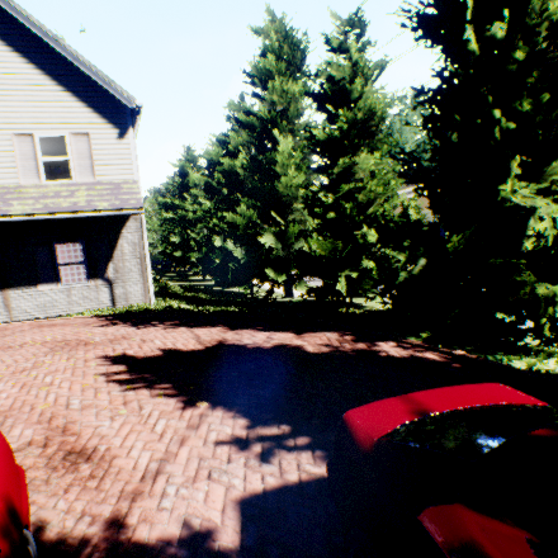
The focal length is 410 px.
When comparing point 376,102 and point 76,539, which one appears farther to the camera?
point 376,102

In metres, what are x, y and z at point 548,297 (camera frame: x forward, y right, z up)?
(7.34, 4.47, -0.36)

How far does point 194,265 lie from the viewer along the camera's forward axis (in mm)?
34263

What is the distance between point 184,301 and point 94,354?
24.8 feet

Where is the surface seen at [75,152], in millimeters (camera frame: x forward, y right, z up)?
(13454, -6888, 4210)

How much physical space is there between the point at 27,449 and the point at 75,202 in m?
10.4

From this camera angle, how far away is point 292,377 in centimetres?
633

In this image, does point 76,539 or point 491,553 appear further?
point 76,539

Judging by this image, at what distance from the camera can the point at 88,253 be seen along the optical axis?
13808 millimetres

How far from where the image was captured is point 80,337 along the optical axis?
9.25m

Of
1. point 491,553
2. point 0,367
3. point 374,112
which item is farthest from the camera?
point 374,112

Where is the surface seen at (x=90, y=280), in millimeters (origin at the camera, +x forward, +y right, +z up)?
(13895, -6745, -88)

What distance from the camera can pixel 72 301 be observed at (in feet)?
45.1

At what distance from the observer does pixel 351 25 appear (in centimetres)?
1335

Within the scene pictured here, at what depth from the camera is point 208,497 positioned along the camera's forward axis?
3675 mm

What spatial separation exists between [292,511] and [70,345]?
690 centimetres

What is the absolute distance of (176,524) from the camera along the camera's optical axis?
333cm

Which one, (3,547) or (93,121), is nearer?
(3,547)

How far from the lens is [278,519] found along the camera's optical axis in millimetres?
3461

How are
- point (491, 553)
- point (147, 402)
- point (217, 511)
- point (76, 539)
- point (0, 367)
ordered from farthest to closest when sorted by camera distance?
point (0, 367) > point (147, 402) > point (217, 511) > point (76, 539) > point (491, 553)

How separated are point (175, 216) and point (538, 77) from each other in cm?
3530

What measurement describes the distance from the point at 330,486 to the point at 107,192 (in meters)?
12.9

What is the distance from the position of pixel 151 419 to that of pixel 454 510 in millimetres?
3813
